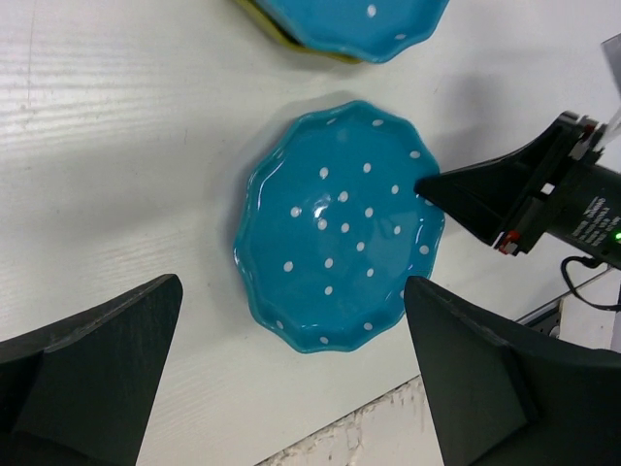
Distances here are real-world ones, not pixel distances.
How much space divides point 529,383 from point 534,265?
479 millimetres

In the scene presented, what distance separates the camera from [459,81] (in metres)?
0.343

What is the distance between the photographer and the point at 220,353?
281 millimetres

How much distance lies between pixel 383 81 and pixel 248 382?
0.859ft

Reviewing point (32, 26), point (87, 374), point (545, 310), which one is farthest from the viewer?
point (545, 310)

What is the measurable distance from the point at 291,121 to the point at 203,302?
5.57 inches

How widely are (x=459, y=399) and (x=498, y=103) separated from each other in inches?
14.30

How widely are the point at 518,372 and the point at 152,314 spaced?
0.345ft

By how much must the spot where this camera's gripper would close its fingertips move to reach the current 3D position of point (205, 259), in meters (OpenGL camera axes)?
(-0.064, 0.003, -0.110)

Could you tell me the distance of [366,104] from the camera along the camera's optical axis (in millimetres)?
277

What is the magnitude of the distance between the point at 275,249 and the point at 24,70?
17.5 centimetres

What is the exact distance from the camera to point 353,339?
0.316m

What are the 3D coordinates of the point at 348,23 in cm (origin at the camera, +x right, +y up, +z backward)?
(2.7, 13.7, -23.9)

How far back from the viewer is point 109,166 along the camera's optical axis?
218 millimetres

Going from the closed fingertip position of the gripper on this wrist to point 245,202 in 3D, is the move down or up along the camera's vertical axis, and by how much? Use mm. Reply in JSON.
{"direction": "up", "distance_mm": 42}

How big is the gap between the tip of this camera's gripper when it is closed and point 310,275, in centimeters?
14.9

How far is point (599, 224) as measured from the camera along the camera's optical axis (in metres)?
0.245

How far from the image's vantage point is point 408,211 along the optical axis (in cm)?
32.5

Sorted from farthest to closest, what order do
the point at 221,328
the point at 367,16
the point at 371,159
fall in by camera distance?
the point at 371,159 > the point at 221,328 > the point at 367,16

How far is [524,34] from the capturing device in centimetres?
37.4

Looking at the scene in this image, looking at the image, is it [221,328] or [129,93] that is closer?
[129,93]

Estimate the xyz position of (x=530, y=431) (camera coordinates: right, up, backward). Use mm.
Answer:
(41, -35, -68)

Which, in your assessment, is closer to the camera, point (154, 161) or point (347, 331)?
point (154, 161)

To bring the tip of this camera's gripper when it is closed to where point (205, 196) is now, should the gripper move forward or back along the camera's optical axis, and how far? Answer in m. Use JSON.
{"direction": "forward", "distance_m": 0.100}

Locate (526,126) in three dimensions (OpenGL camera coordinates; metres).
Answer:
(0.239, 0.122, -0.408)

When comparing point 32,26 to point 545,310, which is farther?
point 545,310

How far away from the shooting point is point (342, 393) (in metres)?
0.354
